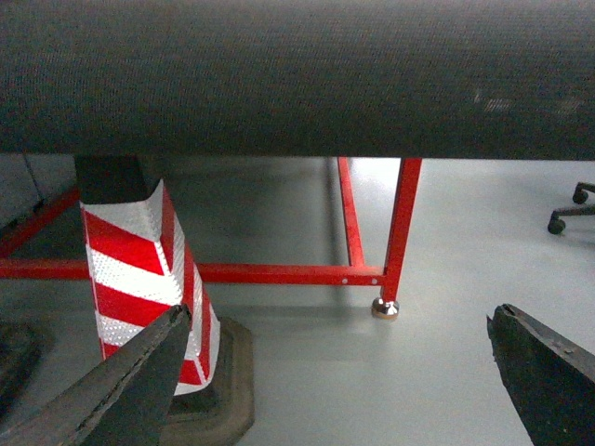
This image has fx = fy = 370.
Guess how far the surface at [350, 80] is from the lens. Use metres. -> Around 0.165 m.
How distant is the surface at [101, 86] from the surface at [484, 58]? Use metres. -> Around 0.172 m.
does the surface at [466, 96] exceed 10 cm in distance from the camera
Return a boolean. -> True
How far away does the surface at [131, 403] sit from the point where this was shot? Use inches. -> Around 3.0 in.
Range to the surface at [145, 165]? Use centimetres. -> Around 58.8 cm.
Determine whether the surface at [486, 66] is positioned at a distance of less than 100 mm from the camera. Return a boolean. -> False
